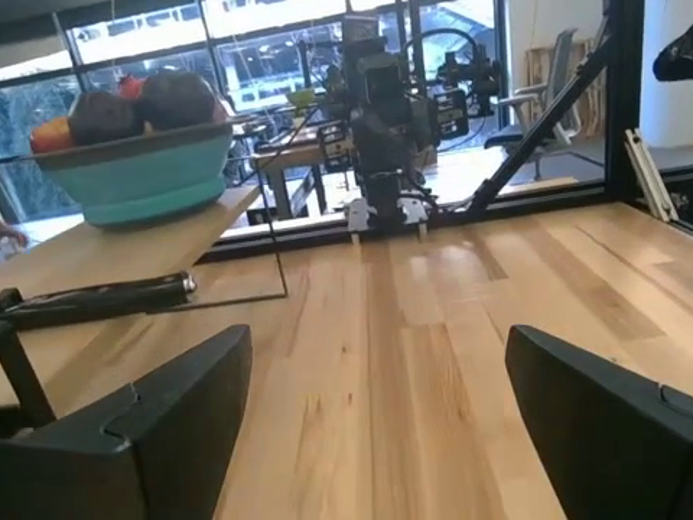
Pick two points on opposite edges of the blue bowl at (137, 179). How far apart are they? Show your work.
Real span ≈ 14.2 cm
Opposite edges: (68, 192), (224, 163)
Span in pixels = √((224 − 68)² + (192 − 163)²) = 159 px
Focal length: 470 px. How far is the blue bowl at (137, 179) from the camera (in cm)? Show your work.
Distance from the camera = focal length × real span ÷ span in pixels = 470 × 14.2 ÷ 159 = 42.0 cm
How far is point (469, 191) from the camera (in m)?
0.768
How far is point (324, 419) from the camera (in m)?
0.372
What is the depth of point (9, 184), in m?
4.085
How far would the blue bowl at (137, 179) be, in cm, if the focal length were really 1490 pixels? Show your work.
Distance from the camera = focal length × real span ÷ span in pixels = 1490 × 14.2 ÷ 159 = 133.1 cm
